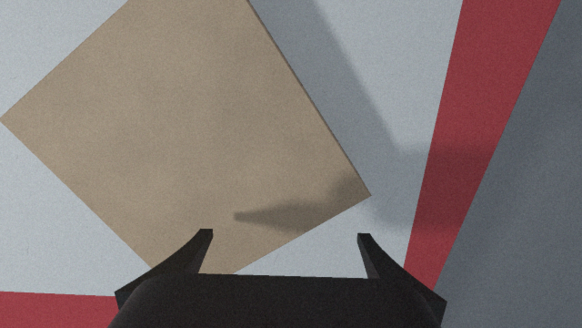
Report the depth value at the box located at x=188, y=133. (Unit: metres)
0.15
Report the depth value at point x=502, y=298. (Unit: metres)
1.43
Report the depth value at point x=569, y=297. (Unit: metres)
1.42
